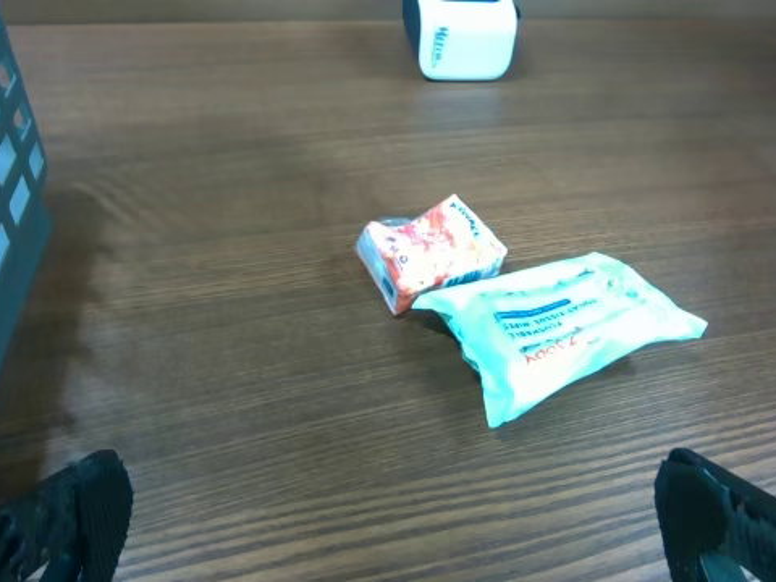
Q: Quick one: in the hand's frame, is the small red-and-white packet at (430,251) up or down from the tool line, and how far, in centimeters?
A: 3.4 centimeters down
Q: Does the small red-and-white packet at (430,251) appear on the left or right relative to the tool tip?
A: right
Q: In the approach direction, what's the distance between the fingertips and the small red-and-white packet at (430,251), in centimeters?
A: 19.7 centimeters
